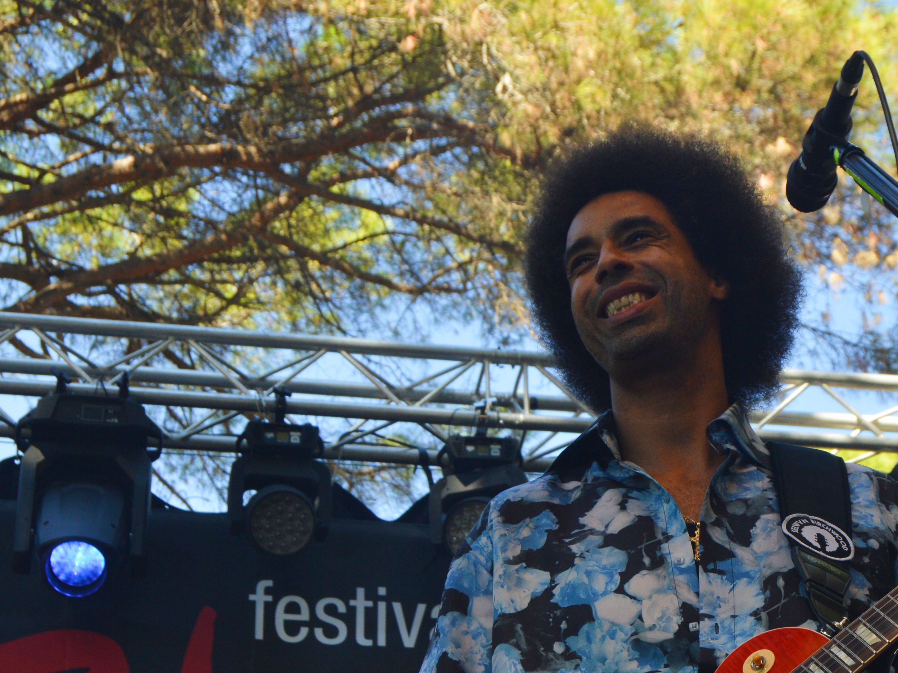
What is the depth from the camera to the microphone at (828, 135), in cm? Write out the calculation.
Edges: (865, 52), (795, 208)
True span parallel to the image plane ~ 26.0 cm
Span in the image = sqrt((865 - 795)**2 + (208 - 52)**2) = 171 px
Focal length ~ 1530 px
Distance = focal length * true span / span in the image = 1530 * 26.0 / 171 = 232.6 cm
